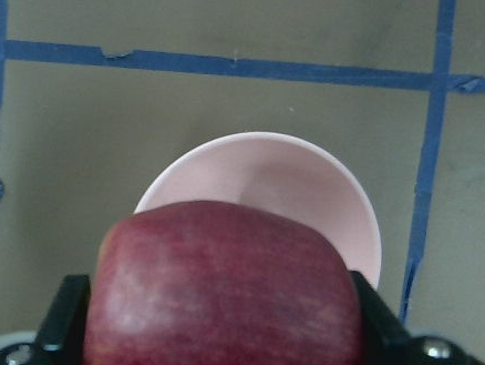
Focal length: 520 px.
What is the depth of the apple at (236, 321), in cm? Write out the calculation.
Real size ≈ 6.3 cm
Edges: (88, 321), (360, 321)
Apparent size = 360 - 88 = 272 px
Distance = focal length × real size / apparent size = 520 × 6.3 / 272 = 12.0 cm
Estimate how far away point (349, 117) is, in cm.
28.9
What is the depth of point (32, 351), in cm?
10.5
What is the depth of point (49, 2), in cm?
26.7
